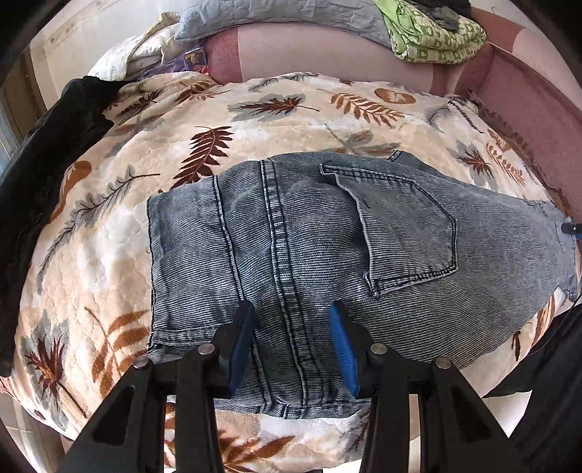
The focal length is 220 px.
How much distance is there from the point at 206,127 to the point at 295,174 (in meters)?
0.225

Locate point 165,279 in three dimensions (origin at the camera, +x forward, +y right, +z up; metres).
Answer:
(0.133, -0.084, -0.020)

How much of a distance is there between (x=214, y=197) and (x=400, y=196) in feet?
0.511

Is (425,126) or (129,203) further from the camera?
(425,126)

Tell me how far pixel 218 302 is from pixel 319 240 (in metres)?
0.070

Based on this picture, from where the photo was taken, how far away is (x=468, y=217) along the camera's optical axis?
176 mm

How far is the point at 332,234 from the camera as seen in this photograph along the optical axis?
5.26 inches

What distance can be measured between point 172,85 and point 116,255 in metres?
0.479

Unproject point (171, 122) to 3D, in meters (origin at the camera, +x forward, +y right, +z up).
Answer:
(0.290, -0.198, 0.213)

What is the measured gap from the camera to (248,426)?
110 mm

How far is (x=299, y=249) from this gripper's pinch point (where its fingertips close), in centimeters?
3.6

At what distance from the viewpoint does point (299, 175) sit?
163mm

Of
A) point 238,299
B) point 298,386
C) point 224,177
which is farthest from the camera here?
point 224,177

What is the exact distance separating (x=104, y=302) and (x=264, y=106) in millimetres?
368

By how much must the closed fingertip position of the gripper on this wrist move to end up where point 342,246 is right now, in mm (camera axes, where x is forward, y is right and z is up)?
(2, 32, 37)

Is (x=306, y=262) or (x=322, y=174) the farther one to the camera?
(x=322, y=174)

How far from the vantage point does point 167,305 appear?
0.407ft

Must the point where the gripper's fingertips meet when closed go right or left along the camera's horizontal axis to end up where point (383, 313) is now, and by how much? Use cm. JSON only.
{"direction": "right", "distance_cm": 5.5}

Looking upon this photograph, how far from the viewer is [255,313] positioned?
0.381 ft

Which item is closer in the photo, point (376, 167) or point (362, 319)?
point (362, 319)

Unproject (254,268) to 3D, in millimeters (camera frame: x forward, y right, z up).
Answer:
(130, -21, -11)

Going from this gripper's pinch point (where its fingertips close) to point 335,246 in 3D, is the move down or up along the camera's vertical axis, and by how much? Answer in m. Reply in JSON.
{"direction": "up", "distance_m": 0.037}

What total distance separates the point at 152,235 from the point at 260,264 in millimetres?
94

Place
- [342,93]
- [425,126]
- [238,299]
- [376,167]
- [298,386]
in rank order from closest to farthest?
[298,386] < [238,299] < [376,167] < [425,126] < [342,93]

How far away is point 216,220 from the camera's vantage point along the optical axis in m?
0.147

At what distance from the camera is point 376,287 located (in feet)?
0.414

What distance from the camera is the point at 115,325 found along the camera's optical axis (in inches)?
4.99
